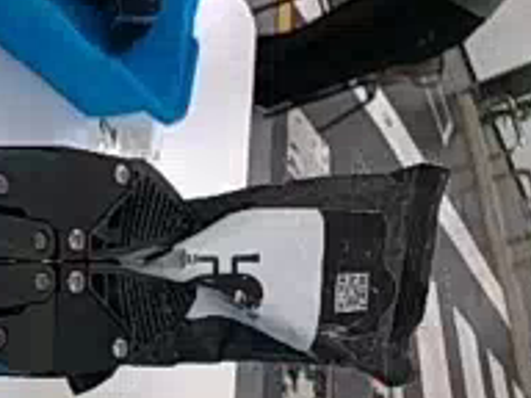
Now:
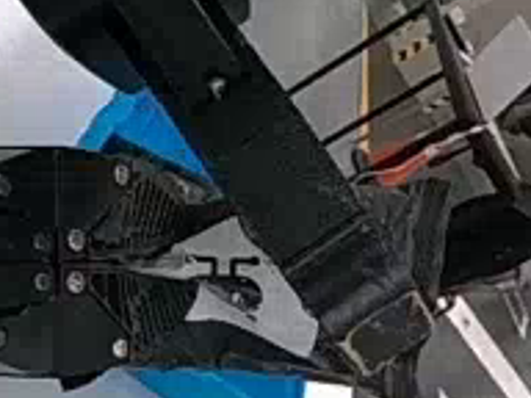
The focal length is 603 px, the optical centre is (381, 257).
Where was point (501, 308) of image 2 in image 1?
[427, 115]
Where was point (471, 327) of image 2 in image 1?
[393, 128]
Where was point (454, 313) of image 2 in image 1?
[374, 108]
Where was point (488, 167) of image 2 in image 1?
out of view
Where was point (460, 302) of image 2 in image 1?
[382, 98]
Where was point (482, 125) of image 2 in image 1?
out of view
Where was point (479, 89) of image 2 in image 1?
out of view
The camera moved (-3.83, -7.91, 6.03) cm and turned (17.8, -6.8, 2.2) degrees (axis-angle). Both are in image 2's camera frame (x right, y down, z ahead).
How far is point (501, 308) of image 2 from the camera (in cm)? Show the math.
In image 1: (427, 115)
Lens distortion: small
Without the rotation = (427, 115) rotated by (-17.8, 6.8, -2.2) degrees = (497, 301)
Parallax in y = 301 - 308 = -7 px, too small to triangulate
Depth by eye: about 590.9 cm
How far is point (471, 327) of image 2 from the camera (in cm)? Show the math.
In image 1: (393, 128)
Lens distortion: small
Without the rotation = (393, 128) rotated by (-17.8, 6.8, -2.2) degrees = (463, 316)
Parallax in y = 316 - 327 = -11 px
Pixels from centre = 316 - 257 = 59 px
Depth = (focal length * move down - pixels from centre * move ahead) / parallax = (603 * (-7.91) - 59 * 6.03) / (-11) = (-4769.73 - 355.77) / (-11) = -5125.5 / (-11) = 466.0 cm
